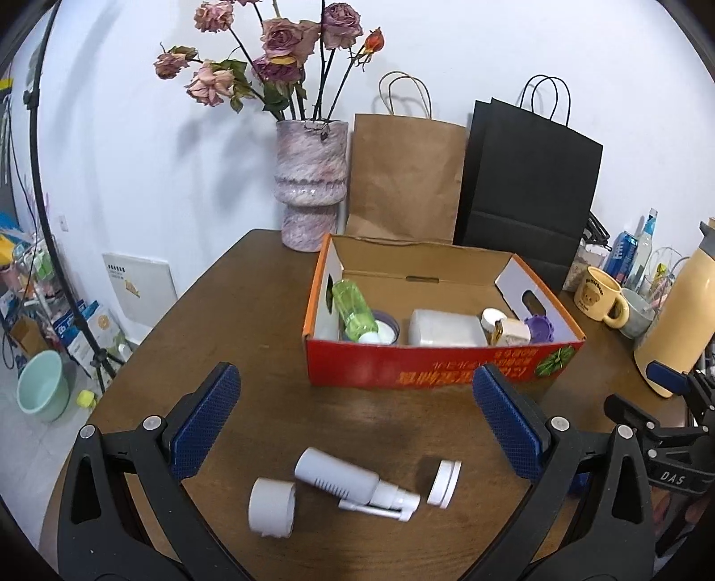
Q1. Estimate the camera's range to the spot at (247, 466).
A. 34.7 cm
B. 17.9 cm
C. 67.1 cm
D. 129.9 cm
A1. B. 17.9 cm

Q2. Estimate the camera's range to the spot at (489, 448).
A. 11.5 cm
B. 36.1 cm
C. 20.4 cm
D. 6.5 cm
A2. C. 20.4 cm

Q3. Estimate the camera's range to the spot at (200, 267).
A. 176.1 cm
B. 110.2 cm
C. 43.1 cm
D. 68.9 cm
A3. D. 68.9 cm

